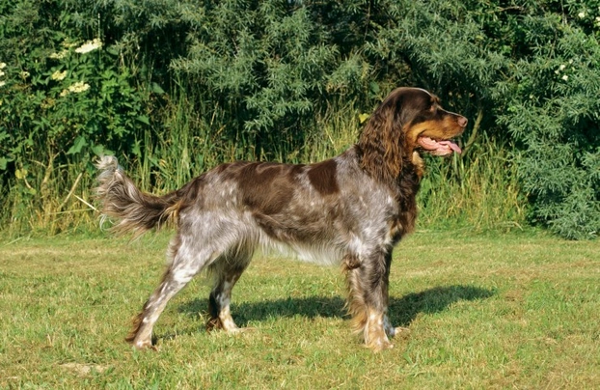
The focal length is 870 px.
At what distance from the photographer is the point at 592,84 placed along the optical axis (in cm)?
1066

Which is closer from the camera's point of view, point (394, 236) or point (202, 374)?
point (202, 374)

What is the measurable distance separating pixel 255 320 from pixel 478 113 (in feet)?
20.1

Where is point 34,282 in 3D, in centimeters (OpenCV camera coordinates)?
(-266, 87, 867)

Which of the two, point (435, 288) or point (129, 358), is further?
point (435, 288)

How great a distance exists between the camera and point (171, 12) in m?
11.7

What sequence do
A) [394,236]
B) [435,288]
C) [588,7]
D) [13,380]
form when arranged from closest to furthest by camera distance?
1. [13,380]
2. [394,236]
3. [435,288]
4. [588,7]

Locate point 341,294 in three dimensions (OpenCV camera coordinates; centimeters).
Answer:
(39, 92, 804)

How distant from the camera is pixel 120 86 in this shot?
11844mm

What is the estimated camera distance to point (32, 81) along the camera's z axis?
11969mm

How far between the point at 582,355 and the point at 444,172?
6.67m

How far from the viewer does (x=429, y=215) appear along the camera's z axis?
476 inches

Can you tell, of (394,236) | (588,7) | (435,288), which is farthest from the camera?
(588,7)

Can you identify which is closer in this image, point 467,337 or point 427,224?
point 467,337

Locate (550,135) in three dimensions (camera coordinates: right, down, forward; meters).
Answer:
(3.25, -0.77, 11.26)

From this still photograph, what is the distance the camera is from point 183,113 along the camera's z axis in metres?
12.5

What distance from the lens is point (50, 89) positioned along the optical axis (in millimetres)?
12023

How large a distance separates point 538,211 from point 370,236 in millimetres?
5971

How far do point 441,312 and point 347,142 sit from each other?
5.49 meters

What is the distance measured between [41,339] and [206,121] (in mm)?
6619

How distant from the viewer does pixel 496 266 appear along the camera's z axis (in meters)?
9.23

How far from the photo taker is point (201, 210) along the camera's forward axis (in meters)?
6.34

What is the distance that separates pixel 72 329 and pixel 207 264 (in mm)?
1172
